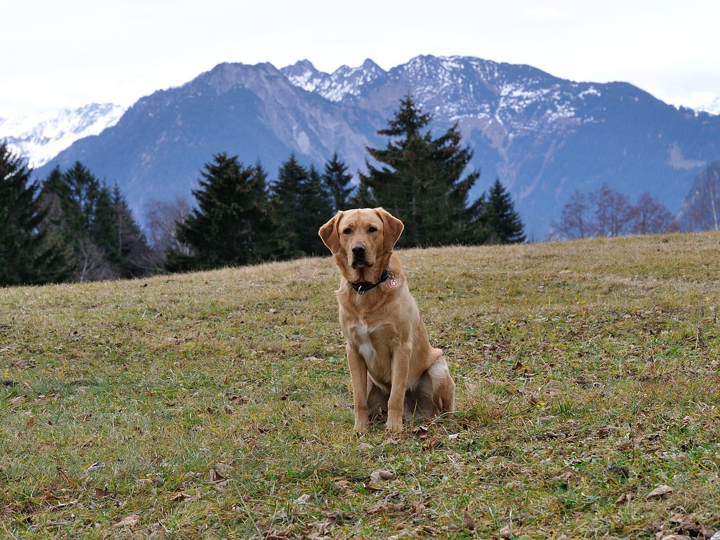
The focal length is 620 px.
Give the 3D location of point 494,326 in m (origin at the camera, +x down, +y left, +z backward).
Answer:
(0.96, -2.26, -10.44)

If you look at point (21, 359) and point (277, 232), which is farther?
point (277, 232)

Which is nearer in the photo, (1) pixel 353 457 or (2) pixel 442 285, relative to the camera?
(1) pixel 353 457

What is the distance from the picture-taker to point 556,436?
16.0 ft

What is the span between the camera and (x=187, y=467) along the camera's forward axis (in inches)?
190

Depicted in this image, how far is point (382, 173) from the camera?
38946mm

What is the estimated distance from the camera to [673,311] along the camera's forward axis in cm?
1025

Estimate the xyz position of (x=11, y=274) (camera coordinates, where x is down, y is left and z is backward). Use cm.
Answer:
(25, 1842, -3345)

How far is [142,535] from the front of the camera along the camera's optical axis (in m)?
3.77

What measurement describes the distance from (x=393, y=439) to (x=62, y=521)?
2.49 meters

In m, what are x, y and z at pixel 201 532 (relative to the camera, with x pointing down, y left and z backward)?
(1.56, 0.94, -3.75)

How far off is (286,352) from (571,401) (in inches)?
199

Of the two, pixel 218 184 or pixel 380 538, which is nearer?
pixel 380 538

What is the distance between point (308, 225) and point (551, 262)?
37188 mm

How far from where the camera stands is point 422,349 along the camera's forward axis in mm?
5835

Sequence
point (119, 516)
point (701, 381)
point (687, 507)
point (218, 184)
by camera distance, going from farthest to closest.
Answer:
point (218, 184), point (701, 381), point (119, 516), point (687, 507)

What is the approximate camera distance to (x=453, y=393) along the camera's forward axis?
19.4 ft

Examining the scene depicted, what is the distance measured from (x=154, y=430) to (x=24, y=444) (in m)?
1.14

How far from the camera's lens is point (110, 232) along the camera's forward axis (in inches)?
2218

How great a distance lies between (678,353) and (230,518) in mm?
6460

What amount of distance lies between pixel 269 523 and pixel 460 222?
1424 inches

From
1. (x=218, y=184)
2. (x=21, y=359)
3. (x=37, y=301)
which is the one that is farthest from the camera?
(x=218, y=184)

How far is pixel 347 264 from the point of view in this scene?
18.5ft
